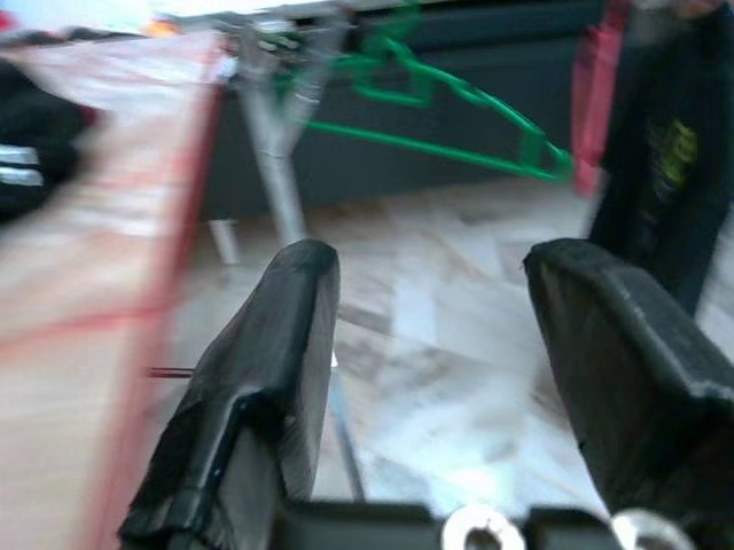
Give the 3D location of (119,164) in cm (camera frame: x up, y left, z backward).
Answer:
(7.5, 17.4, -32.1)

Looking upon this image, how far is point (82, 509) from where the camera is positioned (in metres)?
0.123

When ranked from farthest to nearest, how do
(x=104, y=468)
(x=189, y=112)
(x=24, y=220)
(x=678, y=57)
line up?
(x=678, y=57) → (x=189, y=112) → (x=24, y=220) → (x=104, y=468)

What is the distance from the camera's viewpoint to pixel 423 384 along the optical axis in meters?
1.120

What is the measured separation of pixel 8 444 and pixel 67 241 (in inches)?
5.36

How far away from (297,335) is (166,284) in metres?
0.179

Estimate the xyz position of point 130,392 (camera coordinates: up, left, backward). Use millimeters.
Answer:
(-41, 81, -156)

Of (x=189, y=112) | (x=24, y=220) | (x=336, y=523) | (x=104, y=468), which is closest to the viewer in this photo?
(x=336, y=523)

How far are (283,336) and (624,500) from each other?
55 mm

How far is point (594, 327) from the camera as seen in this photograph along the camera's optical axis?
6.9 cm

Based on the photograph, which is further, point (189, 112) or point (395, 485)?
point (395, 485)

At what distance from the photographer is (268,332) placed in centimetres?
6.2

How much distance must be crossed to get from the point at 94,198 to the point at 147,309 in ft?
0.434

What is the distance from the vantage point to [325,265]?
80 millimetres

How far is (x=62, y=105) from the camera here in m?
0.310

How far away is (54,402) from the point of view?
0.466 ft

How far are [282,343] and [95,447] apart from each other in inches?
4.37

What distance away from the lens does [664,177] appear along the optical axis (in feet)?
2.466

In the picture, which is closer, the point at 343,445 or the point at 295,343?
the point at 295,343

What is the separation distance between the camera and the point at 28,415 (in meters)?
0.138

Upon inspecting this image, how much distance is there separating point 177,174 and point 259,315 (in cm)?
27.5

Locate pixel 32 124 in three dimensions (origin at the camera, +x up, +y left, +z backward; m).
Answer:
(0.087, 0.200, -0.273)

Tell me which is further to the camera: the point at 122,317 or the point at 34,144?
the point at 34,144
